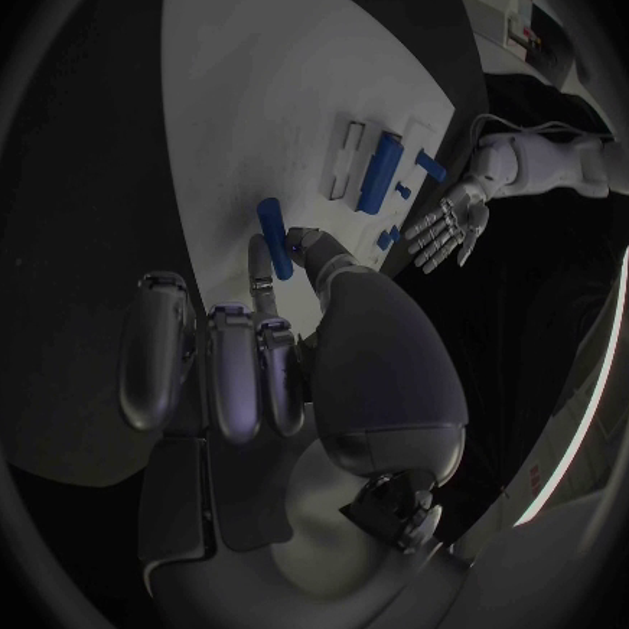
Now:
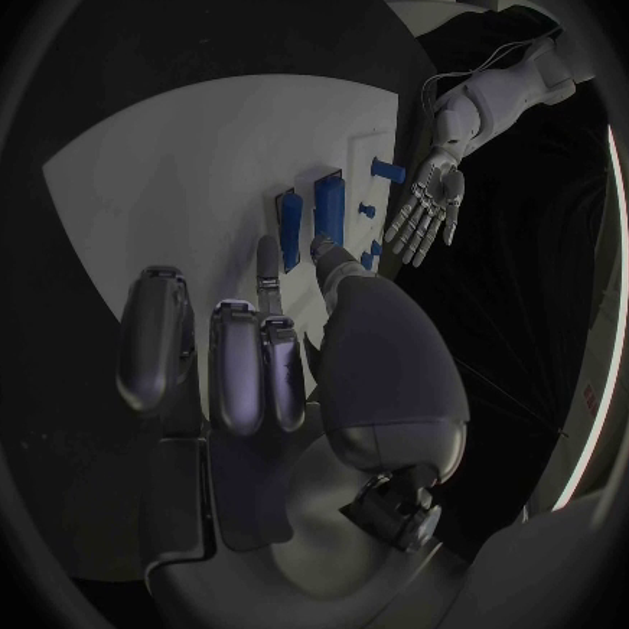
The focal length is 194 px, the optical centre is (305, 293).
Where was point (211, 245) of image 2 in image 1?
[277, 128]
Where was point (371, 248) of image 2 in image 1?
[390, 231]
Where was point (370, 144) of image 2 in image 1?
[422, 135]
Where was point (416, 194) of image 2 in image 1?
[443, 208]
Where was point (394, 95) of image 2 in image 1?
[452, 107]
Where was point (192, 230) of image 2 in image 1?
[268, 100]
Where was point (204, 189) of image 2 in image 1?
[293, 70]
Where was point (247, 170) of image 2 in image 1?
[332, 82]
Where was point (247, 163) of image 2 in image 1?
[334, 76]
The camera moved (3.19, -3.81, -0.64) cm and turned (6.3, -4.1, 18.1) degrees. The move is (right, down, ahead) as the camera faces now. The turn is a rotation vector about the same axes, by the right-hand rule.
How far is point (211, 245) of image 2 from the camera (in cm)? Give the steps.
Same point in image 1: (277, 128)
Lens distortion: too large to triangulate
Depth: about 12.4 cm
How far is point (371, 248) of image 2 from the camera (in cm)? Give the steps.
Same point in image 1: (390, 231)
Lens distortion: too large to triangulate
Depth: about 33.3 cm
